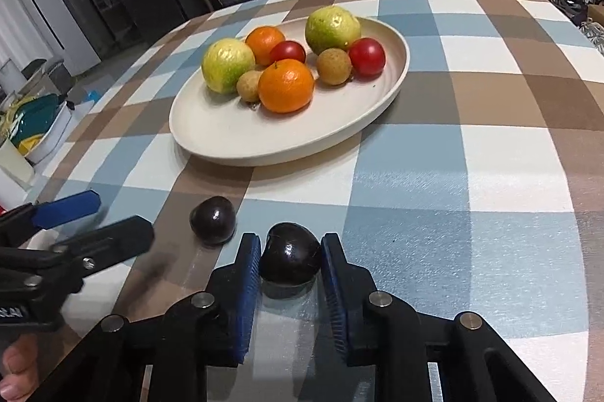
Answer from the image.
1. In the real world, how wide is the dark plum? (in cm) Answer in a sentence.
I'd say 2.7 cm.
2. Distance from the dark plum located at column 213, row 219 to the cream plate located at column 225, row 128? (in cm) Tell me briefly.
Roughly 9.8 cm.
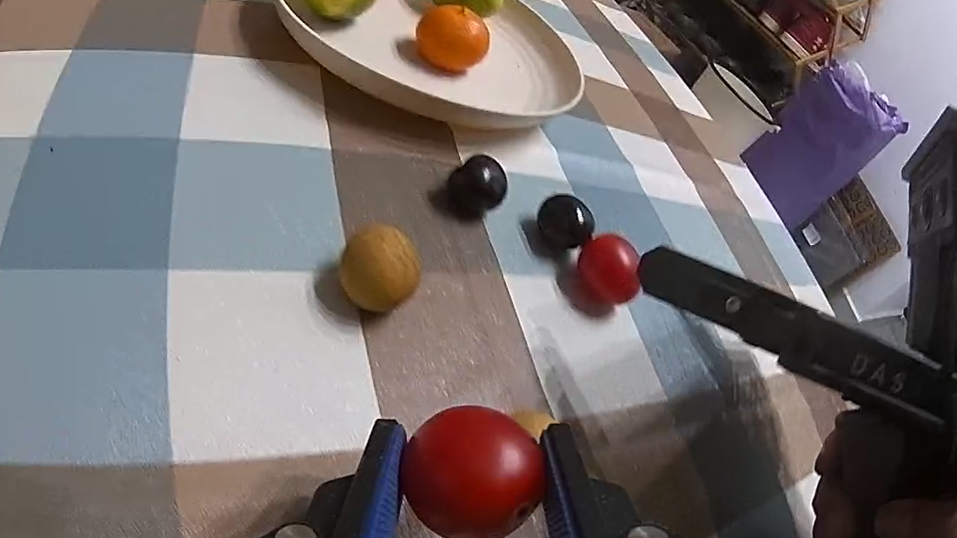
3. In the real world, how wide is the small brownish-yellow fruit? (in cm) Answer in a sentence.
I'd say 2.7 cm.
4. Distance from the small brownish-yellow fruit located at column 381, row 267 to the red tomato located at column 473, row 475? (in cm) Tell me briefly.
Roughly 8.7 cm.
